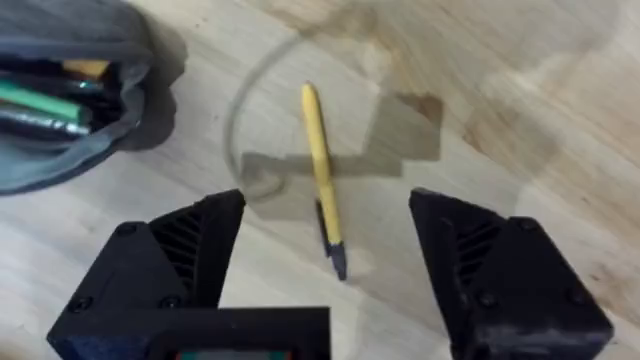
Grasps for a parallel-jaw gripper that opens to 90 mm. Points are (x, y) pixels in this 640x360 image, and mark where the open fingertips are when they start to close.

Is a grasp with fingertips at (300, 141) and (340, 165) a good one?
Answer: No

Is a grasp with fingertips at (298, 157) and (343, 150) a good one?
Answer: Yes

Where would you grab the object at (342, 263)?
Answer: [[289, 177], [357, 164]]

